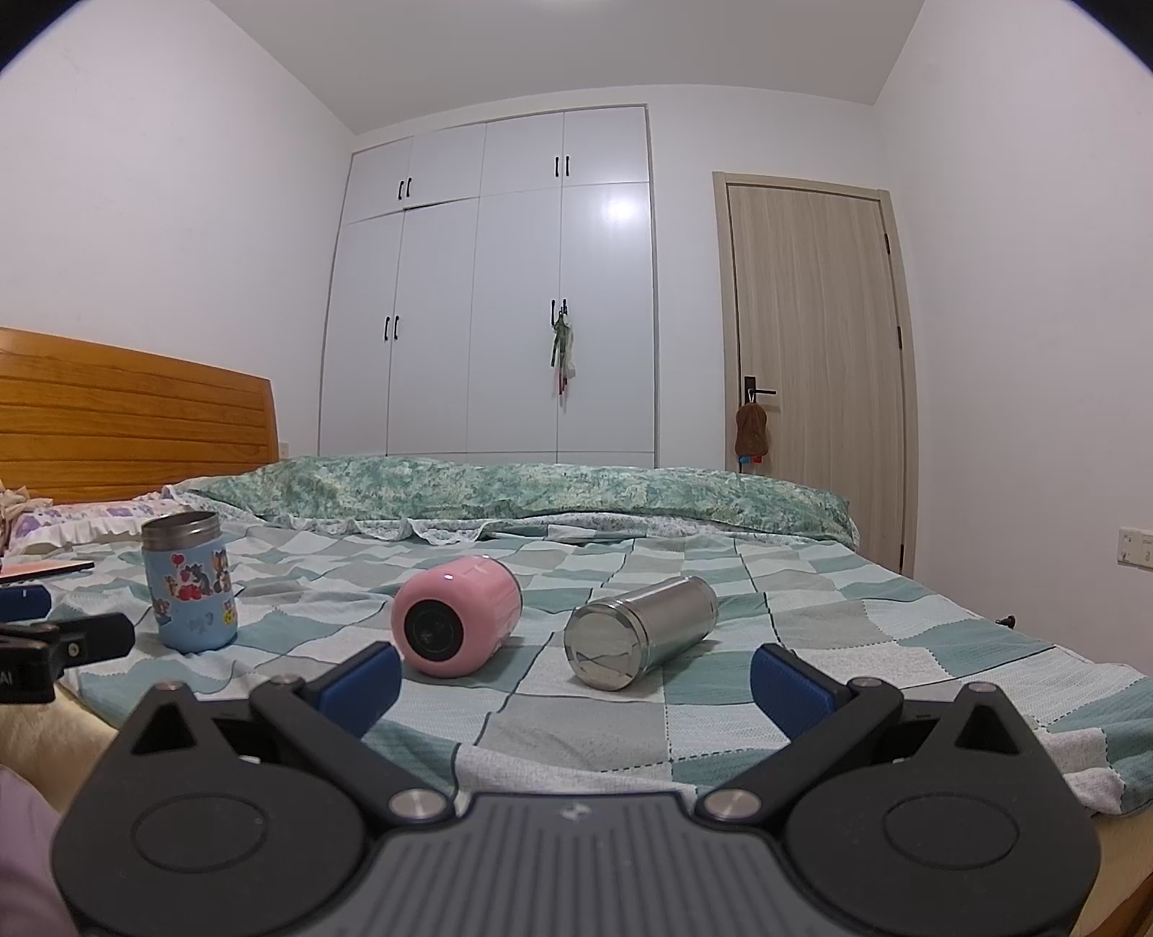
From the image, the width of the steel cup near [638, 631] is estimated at 58 mm.
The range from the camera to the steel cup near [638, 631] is 347 mm.
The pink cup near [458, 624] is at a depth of 361 mm.
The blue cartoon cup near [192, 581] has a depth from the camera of 357 mm.
